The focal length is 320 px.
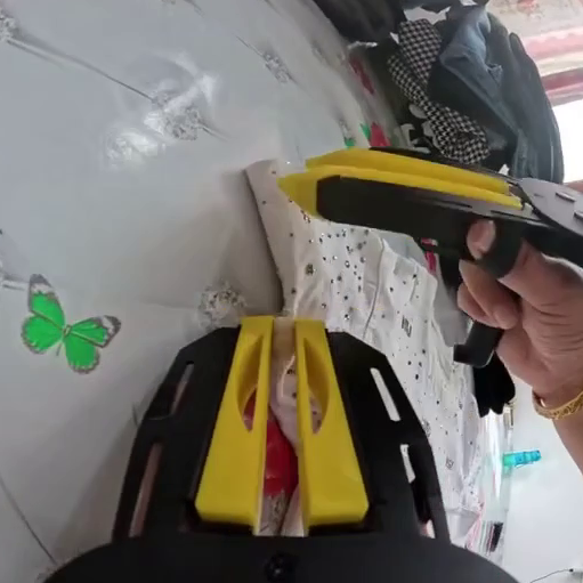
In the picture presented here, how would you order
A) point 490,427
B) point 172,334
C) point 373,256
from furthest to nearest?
point 490,427, point 373,256, point 172,334

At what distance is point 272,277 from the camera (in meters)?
0.19

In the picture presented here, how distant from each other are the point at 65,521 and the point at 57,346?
0.06 meters

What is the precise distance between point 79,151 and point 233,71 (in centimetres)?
14.0

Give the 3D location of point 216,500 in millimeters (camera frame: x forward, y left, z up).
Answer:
(58, 16, -44)

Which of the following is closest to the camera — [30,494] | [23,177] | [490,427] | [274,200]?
[30,494]

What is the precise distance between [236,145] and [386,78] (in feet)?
1.70

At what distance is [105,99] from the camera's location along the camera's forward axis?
0.12 m

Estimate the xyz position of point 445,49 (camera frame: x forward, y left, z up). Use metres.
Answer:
(0.374, -0.228, 0.366)

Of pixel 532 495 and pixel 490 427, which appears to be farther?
pixel 532 495

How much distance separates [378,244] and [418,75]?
397 millimetres

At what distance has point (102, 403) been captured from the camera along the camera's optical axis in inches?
3.89

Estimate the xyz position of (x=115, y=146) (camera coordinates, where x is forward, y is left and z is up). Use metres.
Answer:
(0.123, 0.077, 0.066)

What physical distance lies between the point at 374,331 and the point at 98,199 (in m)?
0.23

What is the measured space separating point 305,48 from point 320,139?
0.453ft

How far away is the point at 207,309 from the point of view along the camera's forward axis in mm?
148

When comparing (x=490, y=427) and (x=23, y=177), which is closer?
(x=23, y=177)

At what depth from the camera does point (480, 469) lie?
74.8 centimetres

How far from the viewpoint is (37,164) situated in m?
0.09

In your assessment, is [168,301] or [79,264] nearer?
[79,264]

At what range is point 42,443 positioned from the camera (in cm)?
7.8

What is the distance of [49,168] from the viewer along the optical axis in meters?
0.10

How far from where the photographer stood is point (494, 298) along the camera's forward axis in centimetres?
15.1
